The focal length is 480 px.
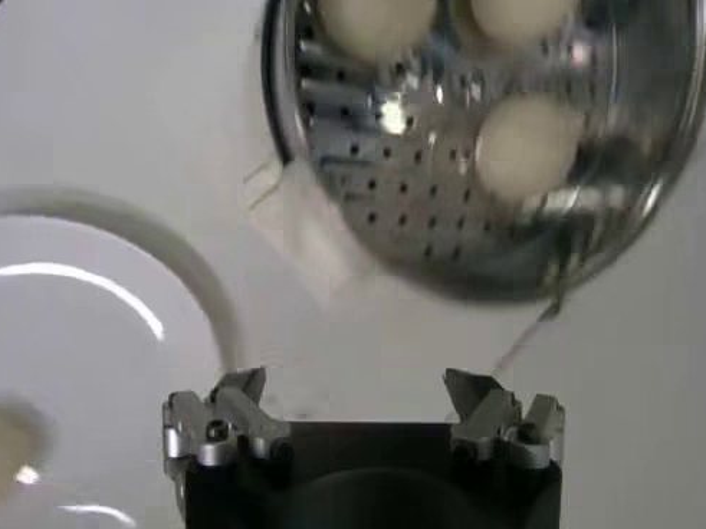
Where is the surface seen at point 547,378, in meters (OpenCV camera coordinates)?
(0.238, 0.140, 0.592)

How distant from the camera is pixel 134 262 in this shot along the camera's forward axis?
0.410m

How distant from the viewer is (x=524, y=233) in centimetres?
37.4

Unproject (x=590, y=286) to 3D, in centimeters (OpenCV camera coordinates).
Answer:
(29.1, 2.7, 59.4)

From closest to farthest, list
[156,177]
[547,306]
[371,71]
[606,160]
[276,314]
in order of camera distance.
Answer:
1. [371,71]
2. [606,160]
3. [156,177]
4. [276,314]
5. [547,306]

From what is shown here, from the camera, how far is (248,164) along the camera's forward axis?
1.458 ft

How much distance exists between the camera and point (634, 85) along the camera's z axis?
1.211 feet

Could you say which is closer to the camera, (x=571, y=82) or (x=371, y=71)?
(x=371, y=71)

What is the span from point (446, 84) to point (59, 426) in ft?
1.445

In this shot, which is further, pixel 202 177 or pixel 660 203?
pixel 202 177

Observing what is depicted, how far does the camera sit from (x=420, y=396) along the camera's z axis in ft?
1.804

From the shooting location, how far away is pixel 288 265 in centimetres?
47.3

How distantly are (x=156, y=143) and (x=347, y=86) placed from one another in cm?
19.4

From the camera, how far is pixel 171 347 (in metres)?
0.440

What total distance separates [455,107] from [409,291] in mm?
225

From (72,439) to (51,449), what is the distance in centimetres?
2.0

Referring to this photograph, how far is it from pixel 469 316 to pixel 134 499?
40.0 centimetres

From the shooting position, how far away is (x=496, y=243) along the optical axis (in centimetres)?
37.3

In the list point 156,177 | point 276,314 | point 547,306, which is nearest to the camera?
point 156,177

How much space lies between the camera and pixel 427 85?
1.123 ft

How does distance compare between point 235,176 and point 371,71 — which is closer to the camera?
point 371,71

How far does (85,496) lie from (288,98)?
412mm

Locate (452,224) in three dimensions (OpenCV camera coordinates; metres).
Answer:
(0.076, -0.030, 0.369)
